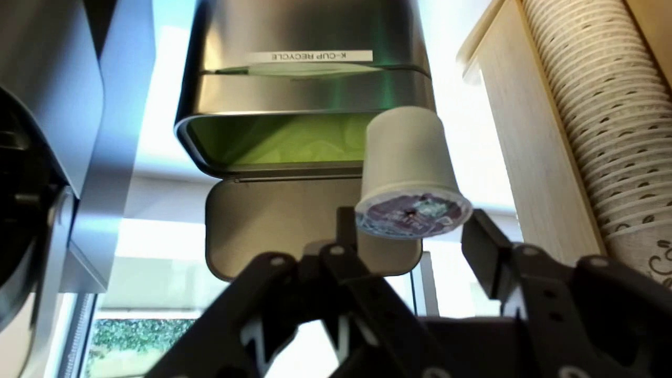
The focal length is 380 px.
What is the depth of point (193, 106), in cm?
33.4
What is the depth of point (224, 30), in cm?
36.6
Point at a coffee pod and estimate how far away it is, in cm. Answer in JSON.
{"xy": [407, 153], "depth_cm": 16.2}
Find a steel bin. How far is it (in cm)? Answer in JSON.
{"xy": [310, 31], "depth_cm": 36.4}
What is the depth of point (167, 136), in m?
0.703
